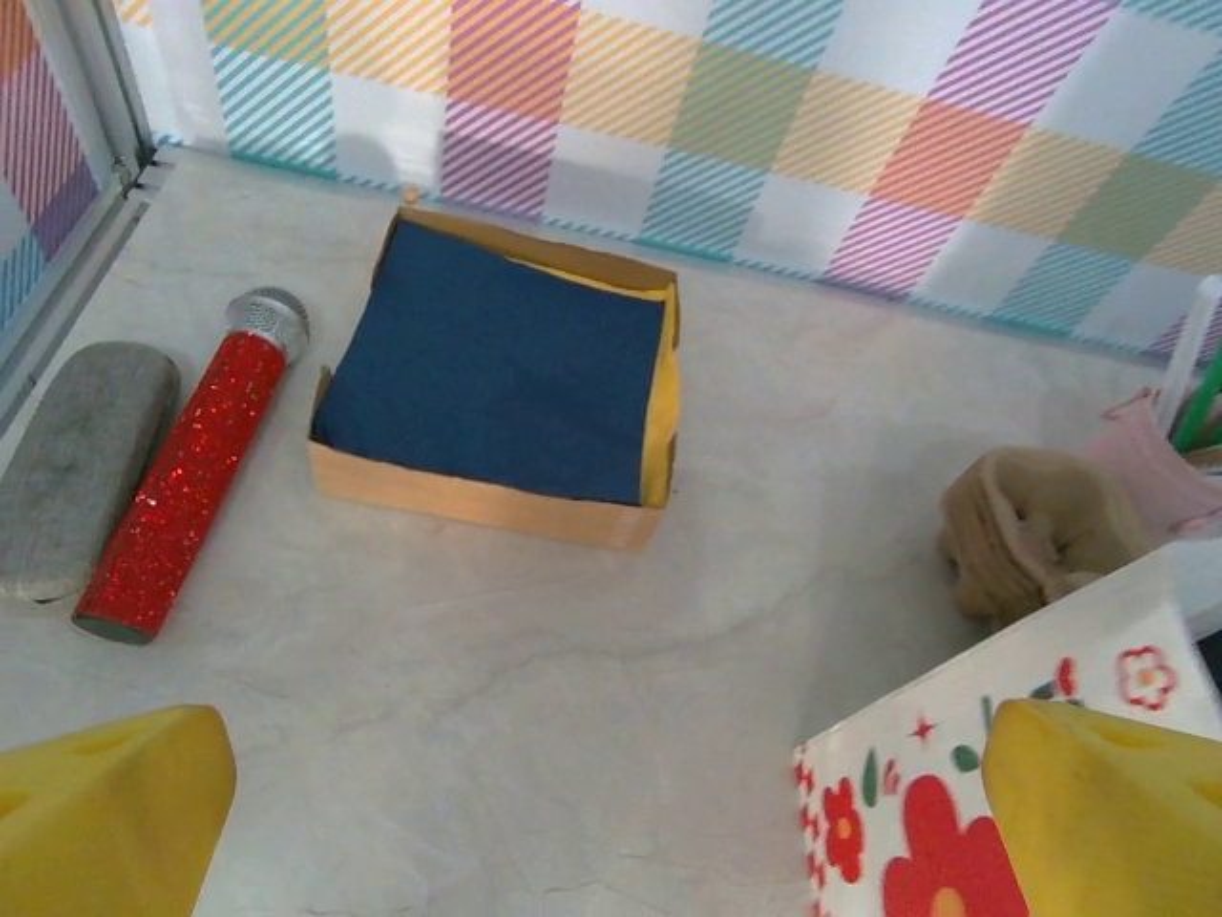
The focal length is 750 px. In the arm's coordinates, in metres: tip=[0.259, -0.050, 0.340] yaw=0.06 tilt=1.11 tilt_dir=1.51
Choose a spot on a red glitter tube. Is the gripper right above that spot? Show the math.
Red glitter tube: pixel (188, 469)
Spot straight below the gripper: below the image
Offset right in the image ≈ -0.164 m
Offset up in the image ≈ 0.211 m
Image right, in the arm's axes = (cos(yaw), sin(yaw)) = (cos(0.06), sin(0.06)) = (0.998, 0.060)
Image up, in the arm's axes = (-sin(yaw), cos(yaw)) = (-0.060, 0.998)
Move = offset right * image right + offset up * image up = -0.164 * (0.998, 0.060) + 0.211 * (-0.060, 0.998) = (-0.176, 0.201) m
New position = tip + move = (0.259, -0.050) + (-0.176, 0.201) = (0.083, 0.151) m
Length of the move = sqrt((-0.176)^2 + 0.201^2) = 0.267 m
Lined up (within 0.02 m)? 0.267 >= 0.02, so no
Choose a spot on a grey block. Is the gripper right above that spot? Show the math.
Grey block: pixel (77, 469)
Spot straight below the gripper: below the image
Offset right in the image ≈ -0.217 m
Offset up in the image ≈ 0.203 m
Image right, in the arm's axes = (cos(yaw), sin(yaw)) = (cos(0.06), sin(0.06)) = (0.998, 0.060)
Image up, in the arm's axes = (-sin(yaw), cos(yaw)) = (-0.060, 0.998)
Move = offset right * image right + offset up * image up = -0.217 * (0.998, 0.060) + 0.203 * (-0.060, 0.998) = (-0.229, 0.190) m
New position = tip + move = (0.259, -0.050) + (-0.229, 0.190) = (0.030, 0.140) m
Length of the move = sqrt((-0.229)^2 + 0.190^2) = 0.298 m
Lined up (within 0.02 m)? 0.298 >= 0.02, so no
